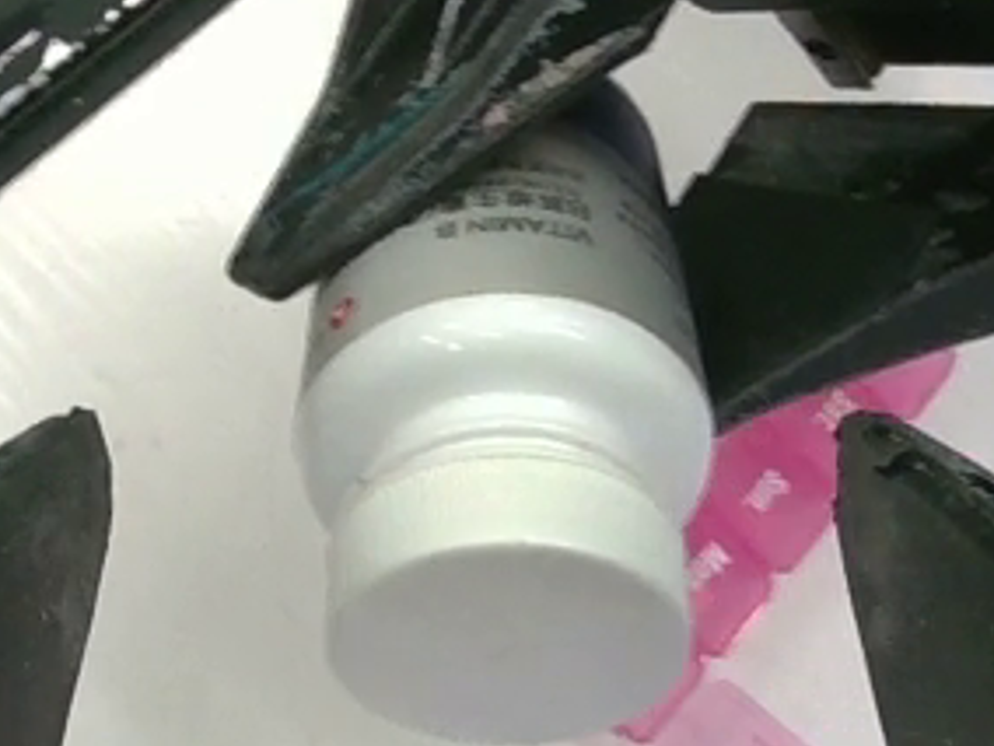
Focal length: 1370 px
[request] Planning a pinch grasp on the bottle @ x=505, y=408: how wide is it (inches)?
[reply] 1.9 inches
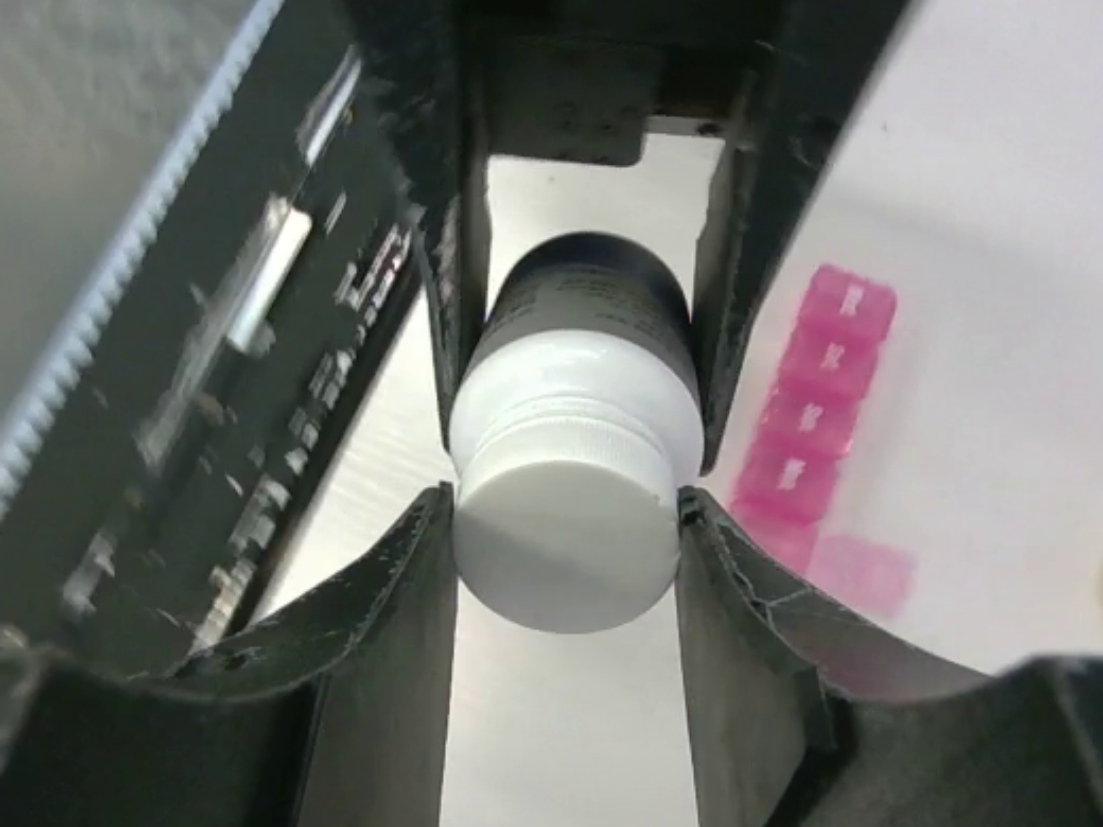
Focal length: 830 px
[request] Planning a pinch grasp on the pill bottle @ x=573, y=420: how wide is it (inches)?
[reply] 1.8 inches
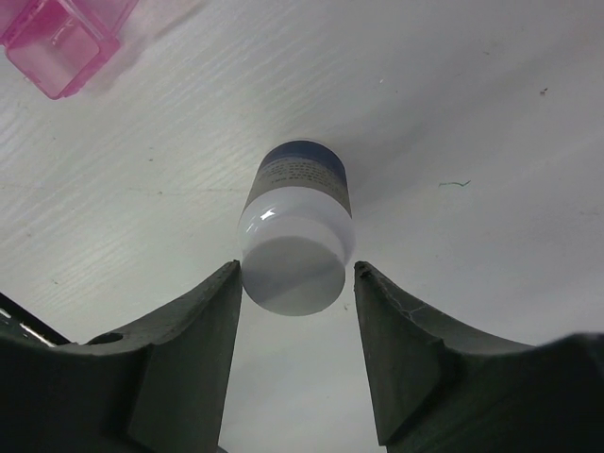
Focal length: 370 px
[request] Planning a pinch grasp on the white vitamin bottle @ x=296, y=233: how wide is it (inches)?
[reply] 1.7 inches
